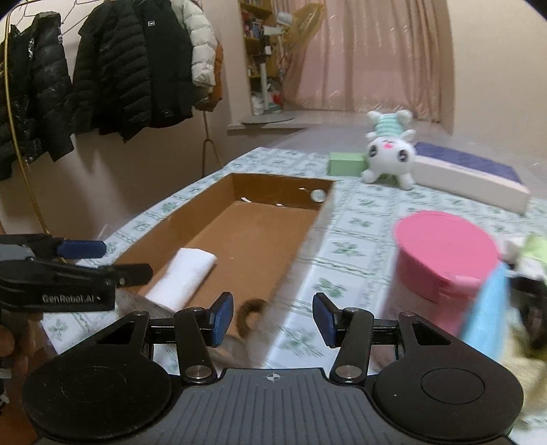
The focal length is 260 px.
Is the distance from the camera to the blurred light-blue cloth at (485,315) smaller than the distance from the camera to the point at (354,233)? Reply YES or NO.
YES
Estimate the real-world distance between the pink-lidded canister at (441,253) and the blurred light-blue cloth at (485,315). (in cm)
8.3 cm
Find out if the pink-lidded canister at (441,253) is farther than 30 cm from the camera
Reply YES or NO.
NO
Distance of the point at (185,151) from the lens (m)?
1.604 m
